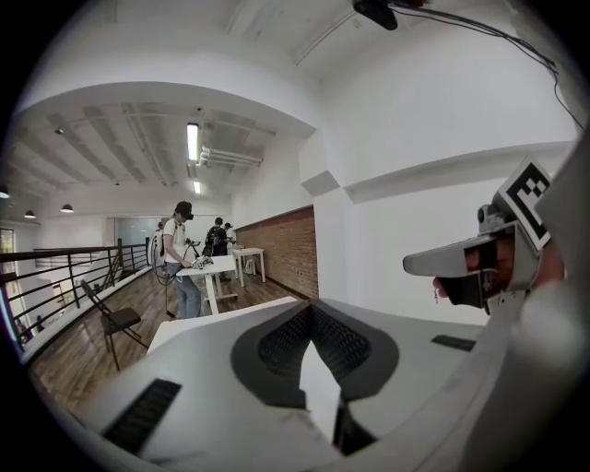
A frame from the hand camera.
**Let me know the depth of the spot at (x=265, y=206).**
Maybe 2372 mm.

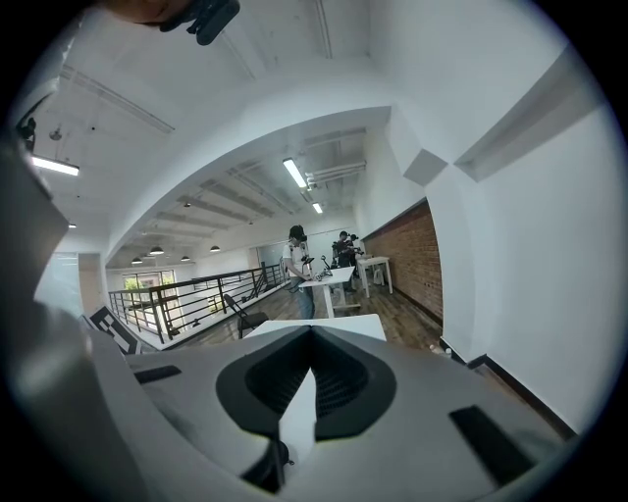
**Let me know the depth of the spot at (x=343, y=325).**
Maybe 579 mm.

